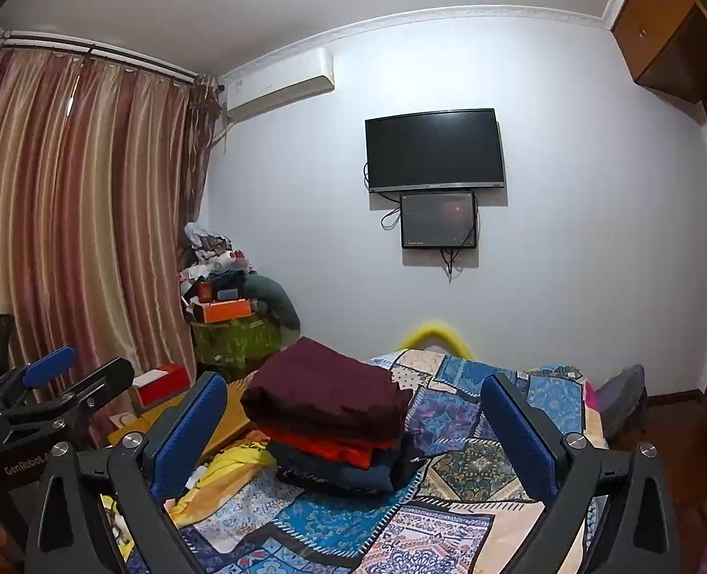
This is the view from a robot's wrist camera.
i need the depth for the spot at pixel column 196, row 250
Reply in plain English. The distance from the camera to the spot at pixel column 196, row 250 is 1.98 m.
Is the spot at pixel column 496, row 158 nearer the camera than the spot at pixel column 182, row 141, or is it the reverse? Reply in plain English. Of the spot at pixel column 496, row 158 and the spot at pixel column 182, row 141, nearest the camera position is the spot at pixel column 496, row 158.
How far apart are the spot at pixel column 547, row 345 and the patchwork quilt at column 409, row 529 in real space, point to point? Reply in plain English. The segment joining the spot at pixel column 547, row 345 and the patchwork quilt at column 409, row 529 has a length of 1.44 m.
